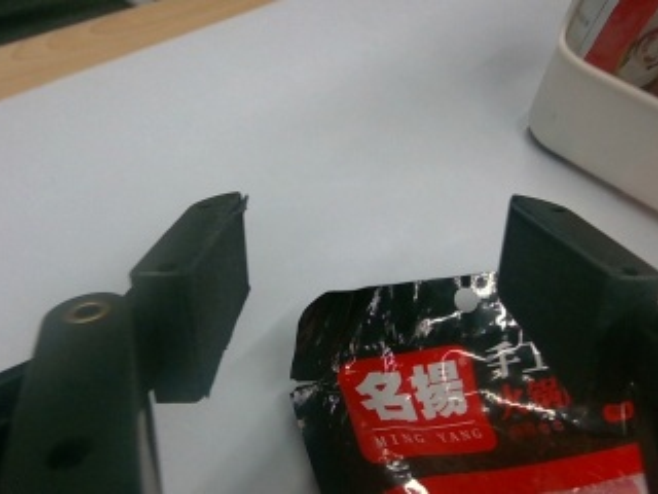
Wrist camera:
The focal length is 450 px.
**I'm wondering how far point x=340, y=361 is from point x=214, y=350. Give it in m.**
0.051

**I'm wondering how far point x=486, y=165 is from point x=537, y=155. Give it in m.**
0.033

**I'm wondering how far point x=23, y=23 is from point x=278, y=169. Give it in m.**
1.662

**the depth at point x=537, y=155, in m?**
0.226

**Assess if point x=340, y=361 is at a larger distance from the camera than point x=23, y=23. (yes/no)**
no

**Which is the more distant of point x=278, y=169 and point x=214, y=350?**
point x=278, y=169

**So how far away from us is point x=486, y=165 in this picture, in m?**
0.216

